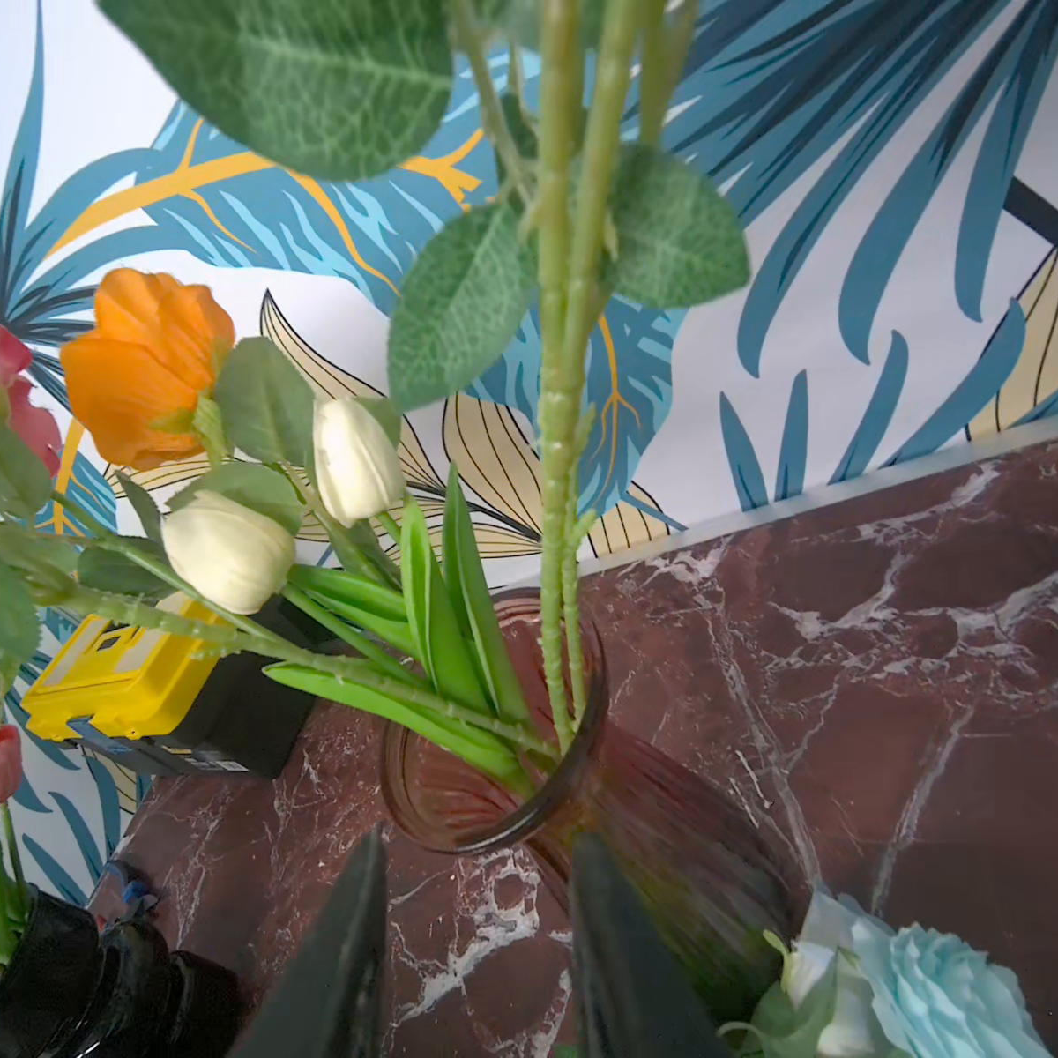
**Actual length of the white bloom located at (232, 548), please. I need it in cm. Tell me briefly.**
4.6 centimeters.

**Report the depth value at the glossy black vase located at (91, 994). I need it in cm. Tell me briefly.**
Depth: 40.3 centimeters.

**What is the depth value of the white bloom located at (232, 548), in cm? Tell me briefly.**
21.1 centimeters, roughly.

